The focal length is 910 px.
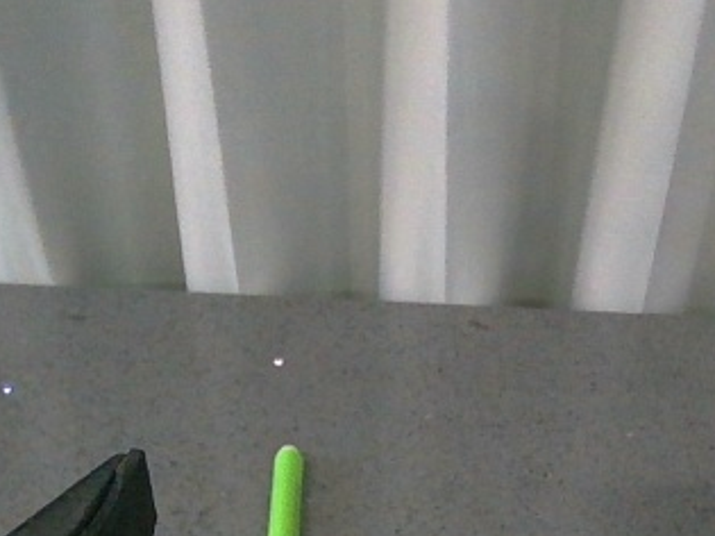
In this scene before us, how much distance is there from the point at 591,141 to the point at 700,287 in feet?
0.482

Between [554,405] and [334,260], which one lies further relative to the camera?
[334,260]

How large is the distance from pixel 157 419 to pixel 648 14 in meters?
0.387

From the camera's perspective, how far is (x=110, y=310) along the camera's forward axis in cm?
66.1

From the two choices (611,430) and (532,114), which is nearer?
(611,430)

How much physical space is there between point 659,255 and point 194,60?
342 mm

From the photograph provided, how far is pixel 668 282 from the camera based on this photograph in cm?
65.1

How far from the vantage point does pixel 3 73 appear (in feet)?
1.983

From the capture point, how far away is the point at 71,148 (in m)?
0.662

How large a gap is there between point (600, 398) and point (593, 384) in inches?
0.57

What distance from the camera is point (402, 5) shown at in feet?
1.861

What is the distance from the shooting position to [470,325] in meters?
0.644

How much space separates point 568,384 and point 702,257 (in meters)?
0.159

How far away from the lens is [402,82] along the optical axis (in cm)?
59.2

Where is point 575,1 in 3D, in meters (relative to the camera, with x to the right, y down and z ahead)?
(0.141, -0.171, 0.580)

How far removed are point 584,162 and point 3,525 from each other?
1.413 ft

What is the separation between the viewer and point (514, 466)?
0.513 meters

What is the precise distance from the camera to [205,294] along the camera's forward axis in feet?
2.245

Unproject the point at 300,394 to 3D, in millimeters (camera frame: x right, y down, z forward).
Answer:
(-35, 80, 573)

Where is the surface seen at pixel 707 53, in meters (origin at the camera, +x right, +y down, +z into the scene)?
(0.217, -0.133, 0.552)

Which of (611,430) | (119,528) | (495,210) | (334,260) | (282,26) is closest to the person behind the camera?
(119,528)

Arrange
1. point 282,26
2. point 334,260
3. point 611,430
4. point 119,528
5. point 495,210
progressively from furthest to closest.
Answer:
point 334,260
point 495,210
point 282,26
point 611,430
point 119,528
